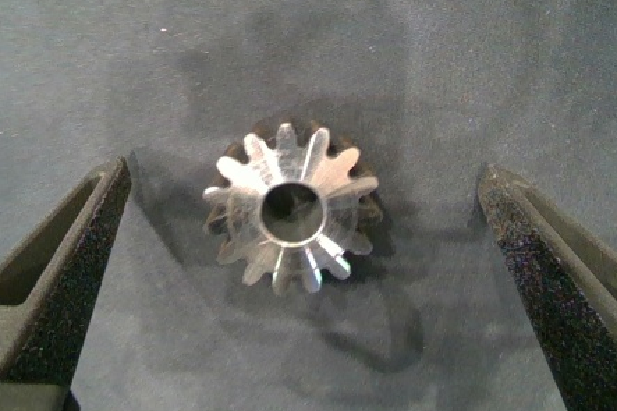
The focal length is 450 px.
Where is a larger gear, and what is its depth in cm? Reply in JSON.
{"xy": [290, 190], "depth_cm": 11.0}
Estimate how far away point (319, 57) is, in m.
0.122
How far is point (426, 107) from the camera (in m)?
0.125
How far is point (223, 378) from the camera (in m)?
0.148
